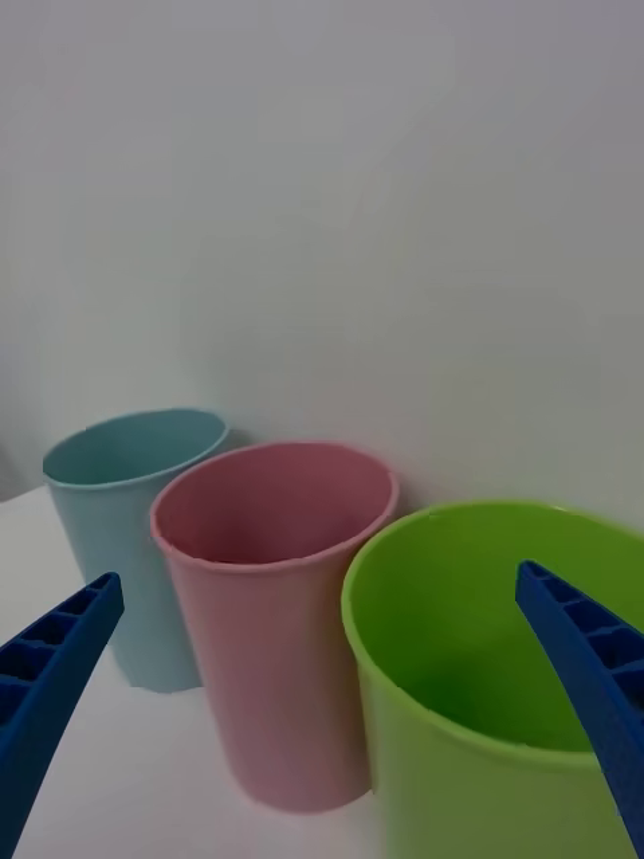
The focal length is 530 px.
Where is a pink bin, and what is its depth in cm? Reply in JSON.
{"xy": [269, 583], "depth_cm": 28.4}
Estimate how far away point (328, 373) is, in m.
0.42
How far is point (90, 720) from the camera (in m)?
0.46
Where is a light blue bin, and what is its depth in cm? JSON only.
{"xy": [103, 490], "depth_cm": 38.9}
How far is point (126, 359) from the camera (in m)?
0.63
